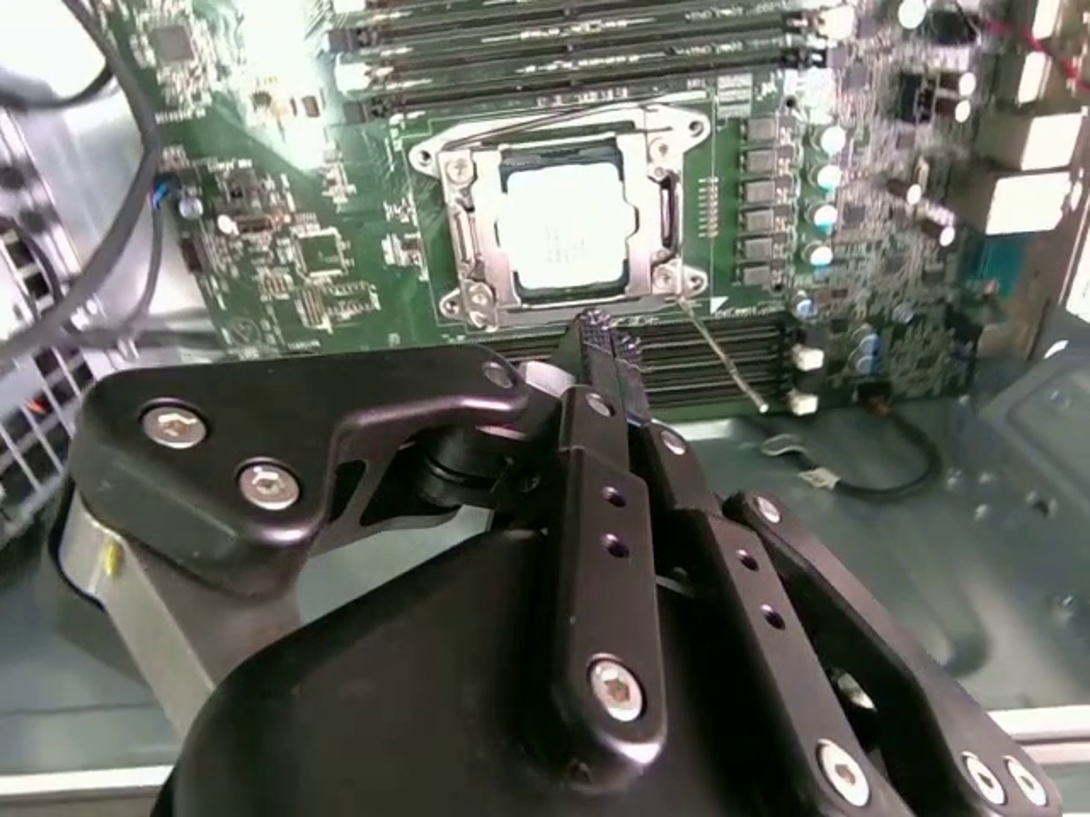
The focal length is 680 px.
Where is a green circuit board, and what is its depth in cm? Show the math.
Position in the image: (315, 118)
Opposite edges: (169, 205), (898, 205)
Apparent size = 898 - 169 = 729 px
Actual size ≈ 26.4 cm
Depth = focal length * actual size / apparent size = 680 * 26.4 / 729 = 24.6 cm
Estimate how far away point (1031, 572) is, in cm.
20.0
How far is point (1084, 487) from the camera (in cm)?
19.1
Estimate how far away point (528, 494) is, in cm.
10.7
